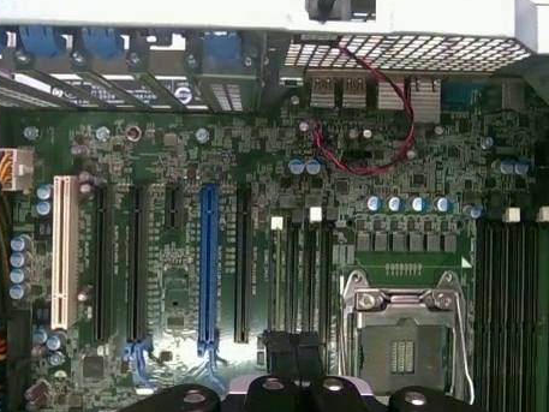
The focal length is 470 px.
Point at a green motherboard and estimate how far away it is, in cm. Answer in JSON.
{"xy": [224, 236], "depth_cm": 28.0}
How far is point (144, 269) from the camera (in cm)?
27.8
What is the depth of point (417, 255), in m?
0.284
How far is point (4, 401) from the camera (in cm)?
25.1
